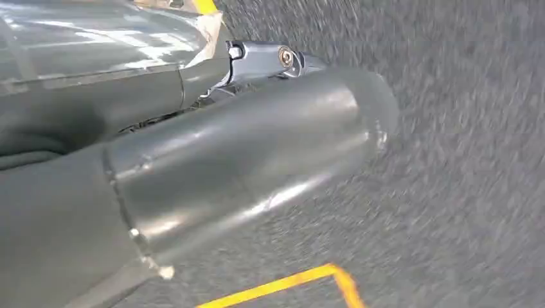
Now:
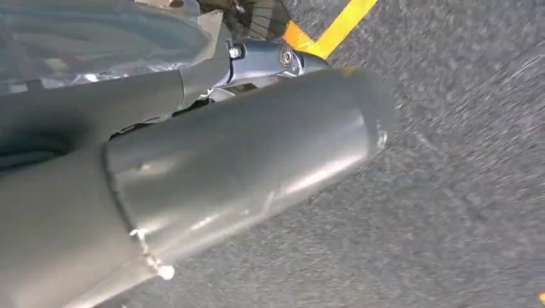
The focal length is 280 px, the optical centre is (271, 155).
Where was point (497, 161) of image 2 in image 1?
[443, 179]
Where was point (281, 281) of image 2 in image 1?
out of view
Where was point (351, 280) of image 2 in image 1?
out of view
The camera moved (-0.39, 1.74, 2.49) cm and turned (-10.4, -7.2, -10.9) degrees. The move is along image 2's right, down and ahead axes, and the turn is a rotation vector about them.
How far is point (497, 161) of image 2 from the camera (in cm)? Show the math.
In image 1: (443, 179)
Lens distortion: small
With the camera's turn undone = (443, 179) rotated by (10.4, 7.2, 10.9) degrees = (490, 166)
Parallax in x = 490 - 497 = -7 px, too small to triangulate
Depth by eye ≈ 78.0 cm
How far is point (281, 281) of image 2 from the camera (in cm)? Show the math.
In image 1: out of view, so can't triangulate
Depth by eye ≈ 130.4 cm
